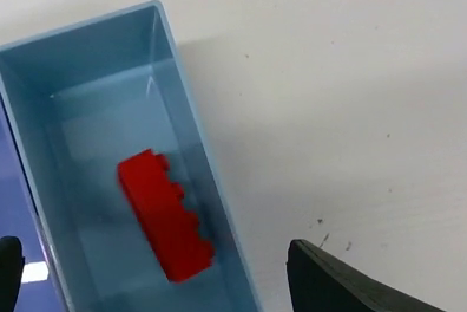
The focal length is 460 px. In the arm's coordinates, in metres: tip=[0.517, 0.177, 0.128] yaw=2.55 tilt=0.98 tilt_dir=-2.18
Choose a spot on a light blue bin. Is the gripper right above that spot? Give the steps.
Light blue bin: pixel (96, 90)
Spot straight below the gripper: (156, 247)
Gap right in the image ≈ -0.035 m
Gap up in the image ≈ 0.086 m
Image right, in the arm's axes = (cos(yaw), sin(yaw)) = (cos(2.55), sin(2.55)) = (-0.830, 0.558)
Image up, in the arm's axes = (-sin(yaw), cos(yaw)) = (-0.558, -0.830)
Move = gap right * image right + gap up * image up = -0.035 * (-0.830, 0.558) + 0.086 * (-0.558, -0.830) = (-0.019, -0.091) m
New position = tip + move = (0.517, 0.177) + (-0.019, -0.091) = (0.498, 0.086) m
Length of the move = sqrt((-0.019)^2 + (-0.091)^2) = 0.093 m
Lined up (within 0.02 m)? 0.093 >= 0.02, so no
